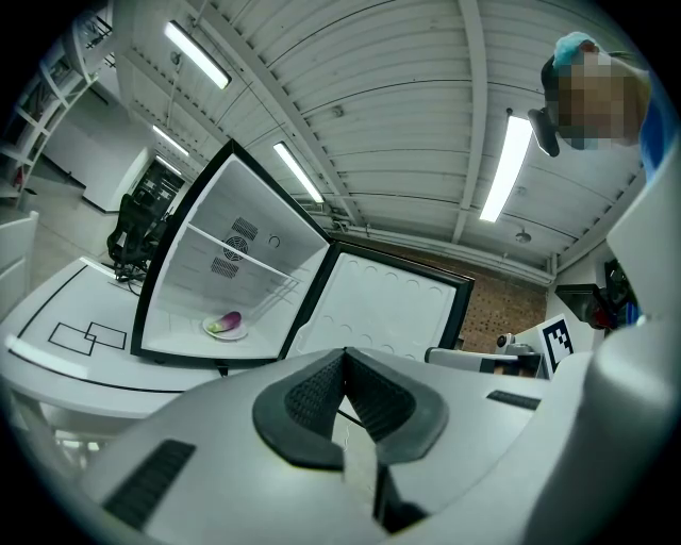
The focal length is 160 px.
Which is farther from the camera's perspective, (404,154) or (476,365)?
(404,154)

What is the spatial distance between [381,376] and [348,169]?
8.900 feet

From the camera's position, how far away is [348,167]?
2.192 metres

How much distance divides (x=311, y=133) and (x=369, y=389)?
2.618 metres

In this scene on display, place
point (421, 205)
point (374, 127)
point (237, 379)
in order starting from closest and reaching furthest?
point (237, 379)
point (374, 127)
point (421, 205)

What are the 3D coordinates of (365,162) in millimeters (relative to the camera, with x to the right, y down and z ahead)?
(329, -1527, 1964)

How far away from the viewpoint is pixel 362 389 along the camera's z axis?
8.3 centimetres

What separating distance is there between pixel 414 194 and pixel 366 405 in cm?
262.7

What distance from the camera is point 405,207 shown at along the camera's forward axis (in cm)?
243.2

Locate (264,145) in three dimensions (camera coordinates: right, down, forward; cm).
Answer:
(-133.4, -219.6, 219.1)

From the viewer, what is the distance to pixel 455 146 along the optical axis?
1181 millimetres

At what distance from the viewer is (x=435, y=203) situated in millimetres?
2041

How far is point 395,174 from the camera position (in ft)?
6.383

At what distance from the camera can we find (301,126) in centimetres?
167.4

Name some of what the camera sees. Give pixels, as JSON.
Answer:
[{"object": "wire shelf", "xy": [251, 264]}, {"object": "small white plate", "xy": [241, 332]}]

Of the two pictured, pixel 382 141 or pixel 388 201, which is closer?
pixel 382 141

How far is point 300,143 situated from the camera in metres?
1.957

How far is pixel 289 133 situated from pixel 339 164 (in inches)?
34.21
